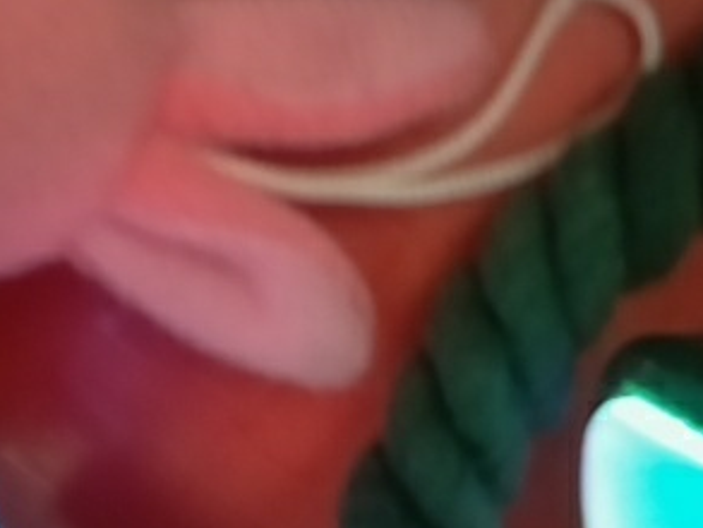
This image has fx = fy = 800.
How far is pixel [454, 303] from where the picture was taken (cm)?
The depth is 6.7 centimeters.
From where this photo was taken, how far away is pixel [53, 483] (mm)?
Its depth is about 75 millimeters.
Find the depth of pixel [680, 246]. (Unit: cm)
6.6 centimeters.
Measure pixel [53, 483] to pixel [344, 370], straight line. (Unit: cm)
About 3.1 centimeters.
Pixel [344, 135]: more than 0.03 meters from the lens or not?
yes
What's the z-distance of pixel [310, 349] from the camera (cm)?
About 6.5 centimeters from the camera.
